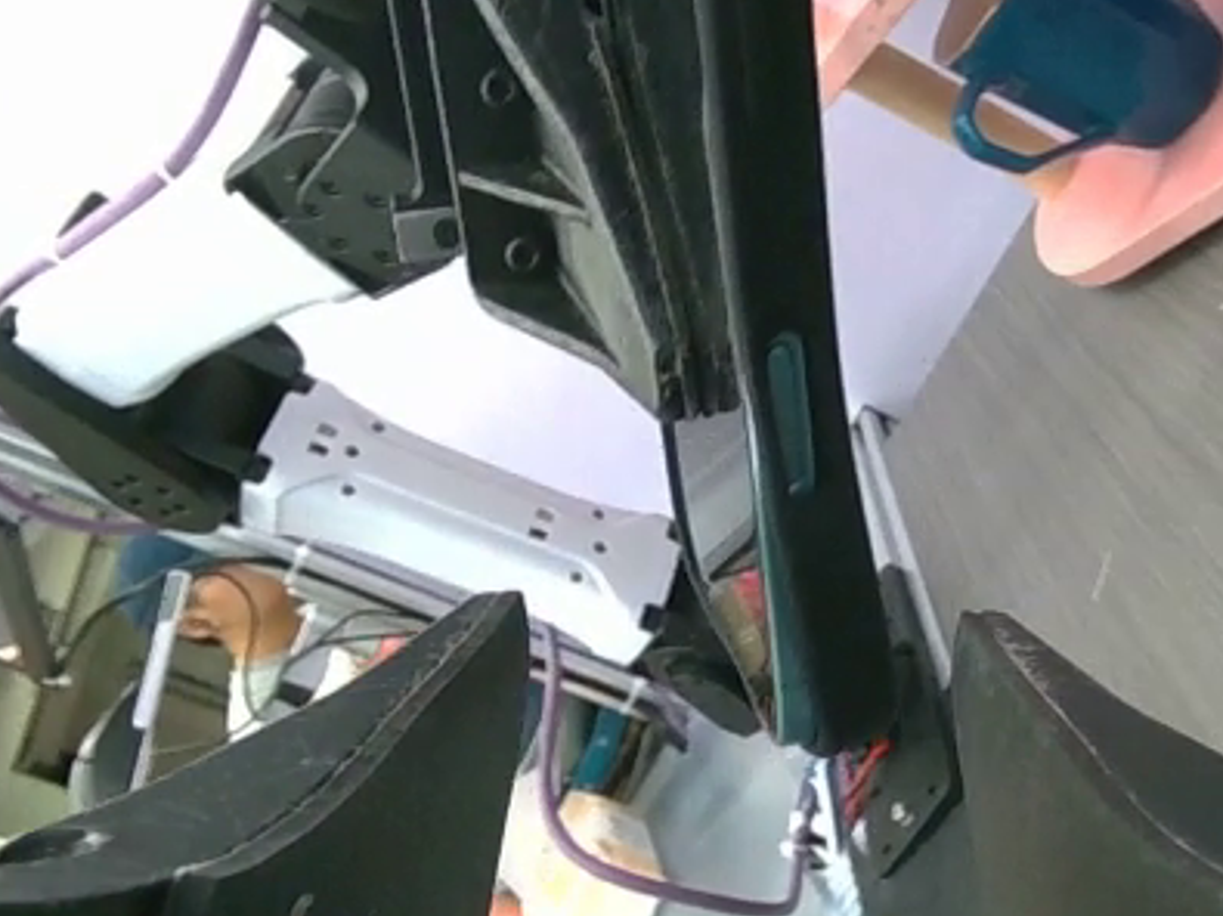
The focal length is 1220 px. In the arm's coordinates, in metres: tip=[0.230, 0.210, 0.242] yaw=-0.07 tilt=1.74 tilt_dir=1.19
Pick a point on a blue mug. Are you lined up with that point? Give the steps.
Blue mug: pixel (1079, 38)
Going straight down, the gripper lands at: (795, 659)
Offset right in the image ≈ 0.070 m
Offset up in the image ≈ 0.416 m
Image right, in the arm's axes = (cos(yaw), sin(yaw)) = (cos(-0.07), sin(-0.07)) = (0.998, -0.070)
Image up, in the arm's axes = (-sin(yaw), cos(yaw)) = (0.070, 0.998)
Move = offset right × image right + offset up × image up = 0.070 × (0.998, -0.070) + 0.416 × (0.070, 0.998) = (0.099, 0.410) m
New position = tip + move = (0.230, 0.210) + (0.099, 0.410) = (0.329, 0.620) m
Distance to move = √(0.099² + 0.410²) = 0.422 m
Lined up (within 0.02 m)? 0.422 ≥ 0.02, so no
